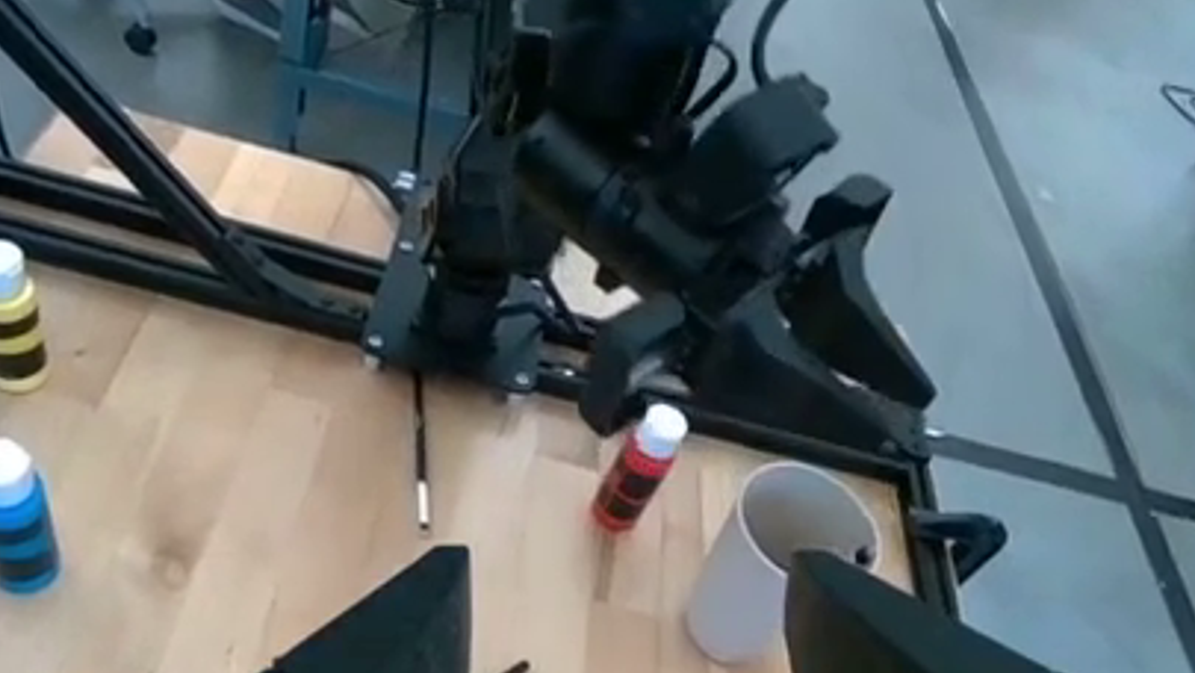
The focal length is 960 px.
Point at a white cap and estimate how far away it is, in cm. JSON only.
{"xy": [1, 473], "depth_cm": 45.2}
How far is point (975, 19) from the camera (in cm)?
373.8
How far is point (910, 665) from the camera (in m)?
0.076
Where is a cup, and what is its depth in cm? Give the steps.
Position in the image: (801, 512)
Opposite edges: (689, 621), (846, 490)
Size in the image = sqrt((846 - 689)**2 + (621 - 490)**2) = 204 px
Actual size ~ 12.6 cm
Depth = focal length * actual size / size in the image = 960 * 12.6 / 204 = 59.3 cm
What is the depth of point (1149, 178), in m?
3.253
